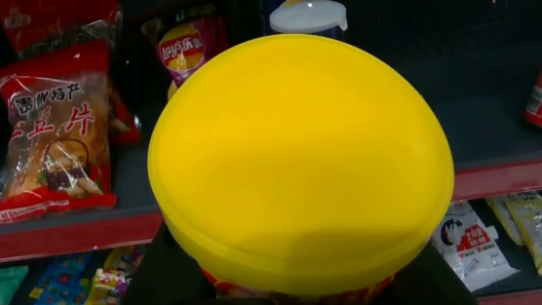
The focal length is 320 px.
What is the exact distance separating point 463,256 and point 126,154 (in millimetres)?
715

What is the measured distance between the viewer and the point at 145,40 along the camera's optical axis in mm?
523

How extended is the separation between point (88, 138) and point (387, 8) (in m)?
0.52

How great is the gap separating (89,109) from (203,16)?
222mm

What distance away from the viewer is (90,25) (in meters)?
0.50

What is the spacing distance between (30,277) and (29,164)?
0.56 metres

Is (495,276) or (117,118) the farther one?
(495,276)

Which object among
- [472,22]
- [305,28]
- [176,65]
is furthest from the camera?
[472,22]

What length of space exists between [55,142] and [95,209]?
0.345 feet

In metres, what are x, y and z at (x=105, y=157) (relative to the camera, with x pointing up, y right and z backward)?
(-0.007, -0.232, -0.437)

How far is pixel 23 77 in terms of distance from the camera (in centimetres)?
45.3

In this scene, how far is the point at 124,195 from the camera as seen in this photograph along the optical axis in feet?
1.37

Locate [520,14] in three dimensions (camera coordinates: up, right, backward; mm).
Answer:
(249, 449, -602)

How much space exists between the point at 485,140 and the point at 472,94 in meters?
0.13

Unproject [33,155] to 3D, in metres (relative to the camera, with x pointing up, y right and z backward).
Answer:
(-0.004, -0.319, -0.411)

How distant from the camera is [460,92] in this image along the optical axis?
53.5 cm

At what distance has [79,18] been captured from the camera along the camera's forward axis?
501 mm

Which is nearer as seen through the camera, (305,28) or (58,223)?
(305,28)

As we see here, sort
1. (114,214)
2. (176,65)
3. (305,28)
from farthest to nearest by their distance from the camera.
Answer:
(176,65) → (114,214) → (305,28)

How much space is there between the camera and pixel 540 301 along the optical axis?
27.49 inches

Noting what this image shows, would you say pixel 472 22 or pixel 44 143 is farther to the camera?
pixel 472 22

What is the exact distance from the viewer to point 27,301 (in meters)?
0.73

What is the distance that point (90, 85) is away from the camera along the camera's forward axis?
17.82 inches
